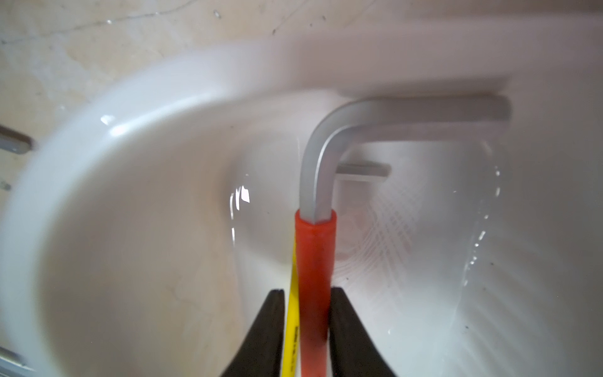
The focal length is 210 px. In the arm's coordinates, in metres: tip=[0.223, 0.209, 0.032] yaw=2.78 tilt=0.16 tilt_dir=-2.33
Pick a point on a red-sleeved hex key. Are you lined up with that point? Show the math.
Red-sleeved hex key: at (314, 261)
Going straight down, the gripper lands at: (302, 307)
Error right in the picture ≈ 0.003 m
Error up in the picture ≈ 0.031 m
Picture right, in the arm's axes = (cos(yaw), sin(yaw)) = (cos(2.78), sin(2.78)) = (-0.935, 0.354)
Picture up, in the arm's axes = (-sin(yaw), cos(yaw)) = (-0.354, -0.935)
Move = error right · picture right + error up · picture up = 0.003 · (-0.935, 0.354) + 0.031 · (-0.354, -0.935) = (-0.014, -0.028) m
Goal = tip + move = (0.223, 0.209) + (-0.014, -0.028) = (0.209, 0.181) m
Distance to move = √((-0.014)² + (-0.028)²) = 0.031 m
Lined up (within 0.02 m)? 0.031 ≥ 0.02, so no
